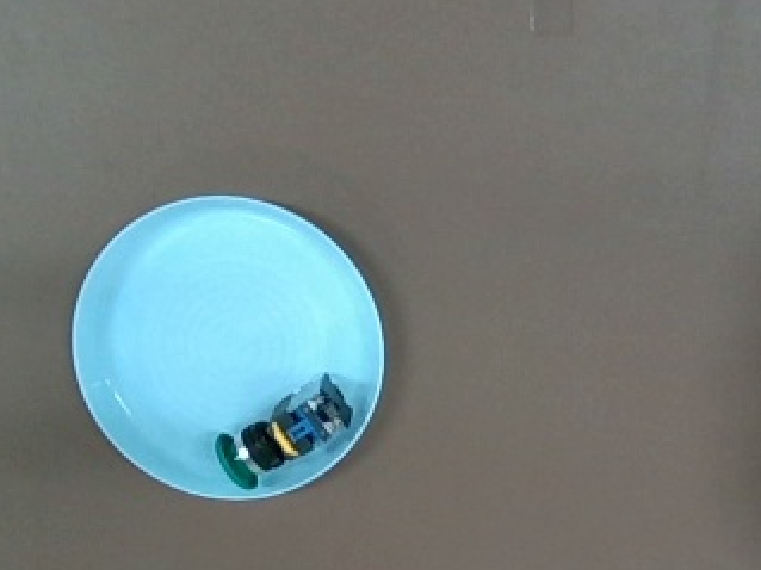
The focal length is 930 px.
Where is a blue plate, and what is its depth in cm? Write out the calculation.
Pixel: (220, 301)
Opposite edges: (116, 236), (339, 458)
Size in the image = sqrt((339 - 116)^2 + (458 - 236)^2) = 315 px
True size: about 18.4 cm
Distance from the camera = focal length * true size / size in the image = 930 * 18.4 / 315 = 54.3 cm
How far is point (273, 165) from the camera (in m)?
0.536
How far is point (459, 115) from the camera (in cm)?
52.7
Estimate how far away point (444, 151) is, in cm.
53.2
